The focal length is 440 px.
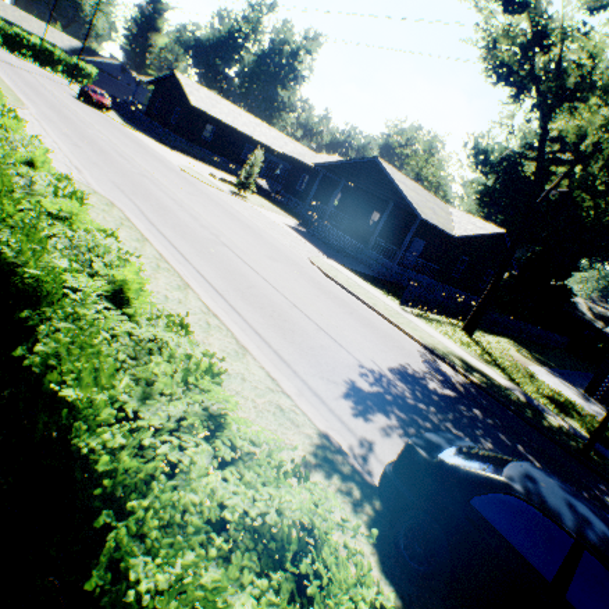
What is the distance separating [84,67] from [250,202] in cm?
5028

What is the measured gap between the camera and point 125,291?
4488 millimetres

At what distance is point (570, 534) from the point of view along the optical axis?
4323 millimetres

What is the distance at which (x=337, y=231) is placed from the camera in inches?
1208

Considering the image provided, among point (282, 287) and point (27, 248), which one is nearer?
point (27, 248)

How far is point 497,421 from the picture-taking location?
11819 millimetres

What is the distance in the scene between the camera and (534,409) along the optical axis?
47.6ft

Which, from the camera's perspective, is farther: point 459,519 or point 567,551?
point 459,519

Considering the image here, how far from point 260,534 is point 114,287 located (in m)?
2.98

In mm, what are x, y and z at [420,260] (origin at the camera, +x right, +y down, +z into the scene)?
(7885, -2960, 29094)

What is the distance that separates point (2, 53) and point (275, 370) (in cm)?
6038

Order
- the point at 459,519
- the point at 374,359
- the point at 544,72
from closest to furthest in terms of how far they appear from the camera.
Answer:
the point at 459,519
the point at 374,359
the point at 544,72

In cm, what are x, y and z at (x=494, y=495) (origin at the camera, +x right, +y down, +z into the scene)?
(212, 212, 482)

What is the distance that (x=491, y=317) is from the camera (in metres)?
28.3

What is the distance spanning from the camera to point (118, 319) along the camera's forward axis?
404 centimetres

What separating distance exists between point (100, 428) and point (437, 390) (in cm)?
1052

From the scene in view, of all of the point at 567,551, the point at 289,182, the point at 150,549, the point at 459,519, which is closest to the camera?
the point at 150,549

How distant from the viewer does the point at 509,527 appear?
181 inches

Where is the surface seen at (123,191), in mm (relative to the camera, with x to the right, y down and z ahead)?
(-6416, -4103, 16617)

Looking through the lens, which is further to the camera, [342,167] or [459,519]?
[342,167]

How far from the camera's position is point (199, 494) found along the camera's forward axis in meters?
2.51

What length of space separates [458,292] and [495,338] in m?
8.15

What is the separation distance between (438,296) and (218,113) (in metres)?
34.0
